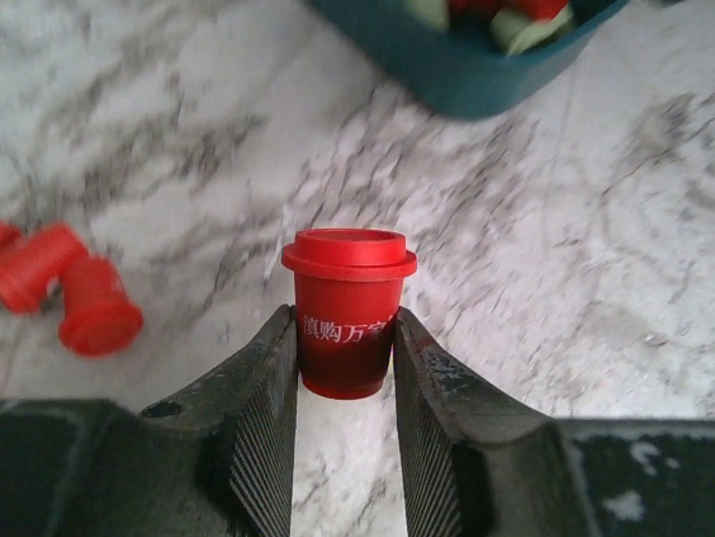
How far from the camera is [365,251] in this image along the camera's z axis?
0.408 ft

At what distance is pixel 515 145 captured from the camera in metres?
0.32

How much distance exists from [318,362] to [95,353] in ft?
0.50

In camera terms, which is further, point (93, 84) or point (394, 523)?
point (93, 84)

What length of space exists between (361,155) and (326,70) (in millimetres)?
75

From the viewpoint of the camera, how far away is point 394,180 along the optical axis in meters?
0.30

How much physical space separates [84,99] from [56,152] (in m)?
0.04

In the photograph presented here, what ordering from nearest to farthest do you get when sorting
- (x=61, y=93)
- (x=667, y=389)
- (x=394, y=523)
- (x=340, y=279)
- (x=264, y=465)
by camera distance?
(x=264, y=465)
(x=340, y=279)
(x=394, y=523)
(x=667, y=389)
(x=61, y=93)

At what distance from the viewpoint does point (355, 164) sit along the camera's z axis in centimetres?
30.6

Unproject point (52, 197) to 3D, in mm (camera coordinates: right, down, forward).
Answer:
(-174, -41, 279)

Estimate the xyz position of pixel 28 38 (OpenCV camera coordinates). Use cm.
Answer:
(-22.2, -15.5, 32.7)

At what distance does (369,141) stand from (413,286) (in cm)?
10.1

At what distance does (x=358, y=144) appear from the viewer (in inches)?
12.31

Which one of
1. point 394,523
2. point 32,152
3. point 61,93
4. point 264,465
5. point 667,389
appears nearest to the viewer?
point 264,465

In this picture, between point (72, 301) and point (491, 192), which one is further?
point (491, 192)

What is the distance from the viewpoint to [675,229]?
30.7 centimetres

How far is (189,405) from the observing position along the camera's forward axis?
0.08m

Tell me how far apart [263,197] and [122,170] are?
8.5 centimetres

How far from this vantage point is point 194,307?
0.26 m

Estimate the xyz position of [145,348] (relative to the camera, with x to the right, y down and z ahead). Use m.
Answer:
(-0.106, 0.040, 0.248)

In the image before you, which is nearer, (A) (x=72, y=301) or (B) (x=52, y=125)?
(A) (x=72, y=301)

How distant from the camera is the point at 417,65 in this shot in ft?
0.98

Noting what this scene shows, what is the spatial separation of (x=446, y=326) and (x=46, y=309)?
0.21 metres
